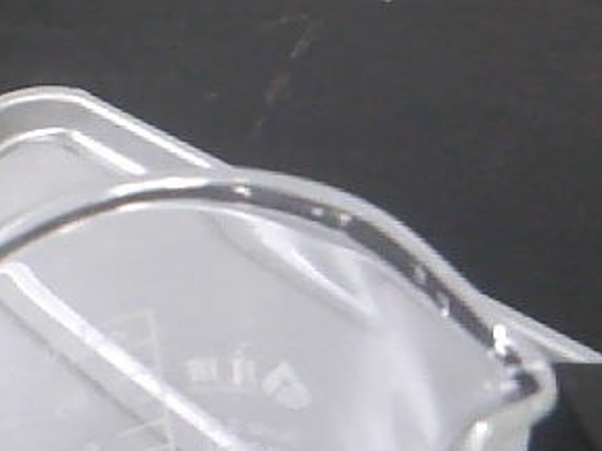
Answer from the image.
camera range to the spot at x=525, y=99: 27.5 centimetres
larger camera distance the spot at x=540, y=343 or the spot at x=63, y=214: The spot at x=540, y=343
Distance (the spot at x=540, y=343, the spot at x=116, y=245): 9.7 centimetres
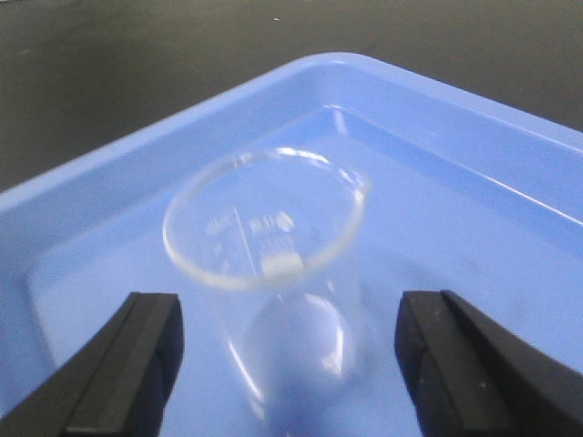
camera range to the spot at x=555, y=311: 18.2 centimetres
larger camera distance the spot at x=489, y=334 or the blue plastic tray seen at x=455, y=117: The blue plastic tray seen at x=455, y=117
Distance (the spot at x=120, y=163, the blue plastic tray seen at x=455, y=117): 18.1 centimetres
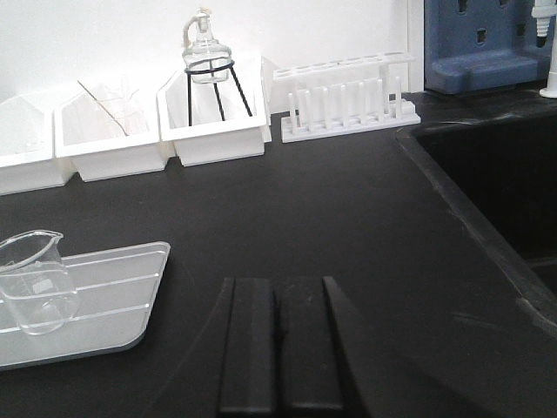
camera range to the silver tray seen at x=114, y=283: 41.4 centimetres
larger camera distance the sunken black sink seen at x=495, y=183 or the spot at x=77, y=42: The spot at x=77, y=42
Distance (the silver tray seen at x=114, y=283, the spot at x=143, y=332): 8.5 centimetres
